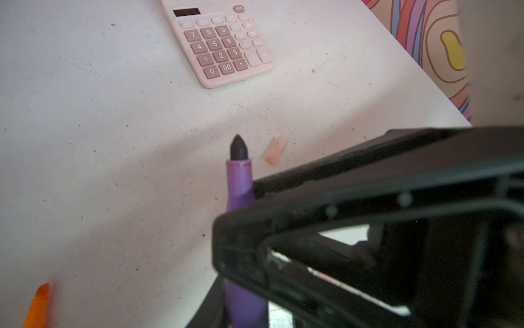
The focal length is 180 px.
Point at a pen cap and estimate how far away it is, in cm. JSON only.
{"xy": [274, 149], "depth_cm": 23.7}
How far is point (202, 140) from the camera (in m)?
0.211
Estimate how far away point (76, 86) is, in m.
0.190
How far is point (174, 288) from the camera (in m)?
0.158
